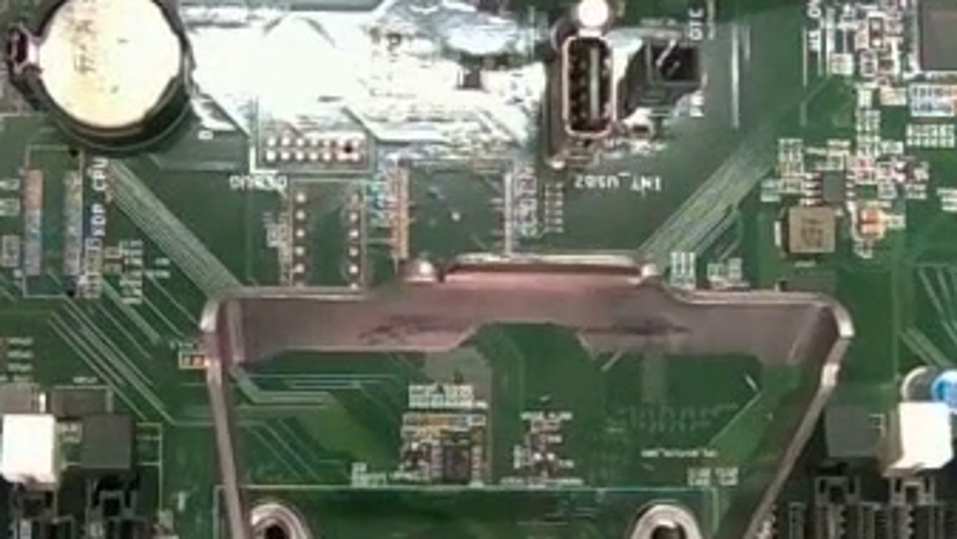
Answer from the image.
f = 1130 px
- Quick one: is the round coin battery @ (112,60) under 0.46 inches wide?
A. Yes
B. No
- B
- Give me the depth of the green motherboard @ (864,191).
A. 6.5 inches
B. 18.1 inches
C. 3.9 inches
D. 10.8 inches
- A
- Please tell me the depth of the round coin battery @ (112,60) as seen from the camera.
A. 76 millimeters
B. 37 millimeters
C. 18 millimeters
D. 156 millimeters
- D
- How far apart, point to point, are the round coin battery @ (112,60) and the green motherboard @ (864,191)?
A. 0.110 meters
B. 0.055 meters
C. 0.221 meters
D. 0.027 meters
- A
